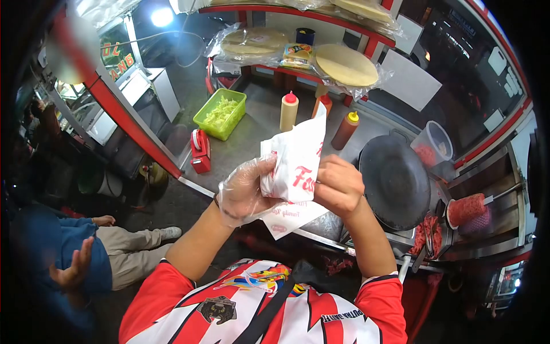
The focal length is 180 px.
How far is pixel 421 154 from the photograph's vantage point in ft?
2.178

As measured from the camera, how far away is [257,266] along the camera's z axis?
51.0 cm

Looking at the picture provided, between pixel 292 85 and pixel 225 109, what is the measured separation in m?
0.358

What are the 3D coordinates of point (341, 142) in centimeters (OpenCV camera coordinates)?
(26.7, -12.5, 64.9)

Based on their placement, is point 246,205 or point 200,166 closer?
point 246,205

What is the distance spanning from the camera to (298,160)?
200 millimetres

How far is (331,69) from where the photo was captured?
434 mm

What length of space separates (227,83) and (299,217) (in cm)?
105.8

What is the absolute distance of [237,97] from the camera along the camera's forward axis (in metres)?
0.721

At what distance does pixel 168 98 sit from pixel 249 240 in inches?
64.32

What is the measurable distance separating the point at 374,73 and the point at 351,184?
1.570 ft

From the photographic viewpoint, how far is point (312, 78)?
1.634ft

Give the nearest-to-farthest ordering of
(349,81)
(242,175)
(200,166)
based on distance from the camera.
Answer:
1. (242,175)
2. (349,81)
3. (200,166)

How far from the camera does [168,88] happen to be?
144.5 cm

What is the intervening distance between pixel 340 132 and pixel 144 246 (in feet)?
5.126

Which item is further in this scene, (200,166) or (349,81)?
(200,166)

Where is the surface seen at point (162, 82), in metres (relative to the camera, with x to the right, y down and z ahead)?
(-1.104, -0.915, 1.320)

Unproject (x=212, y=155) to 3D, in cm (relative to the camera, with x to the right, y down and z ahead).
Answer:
(-25.1, -7.6, 69.2)

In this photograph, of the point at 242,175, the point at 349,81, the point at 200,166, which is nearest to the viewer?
the point at 242,175

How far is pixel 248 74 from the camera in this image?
84.4 cm

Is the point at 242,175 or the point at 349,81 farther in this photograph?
the point at 349,81

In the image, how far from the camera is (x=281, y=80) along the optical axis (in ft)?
2.606

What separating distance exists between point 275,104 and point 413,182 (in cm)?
68.5
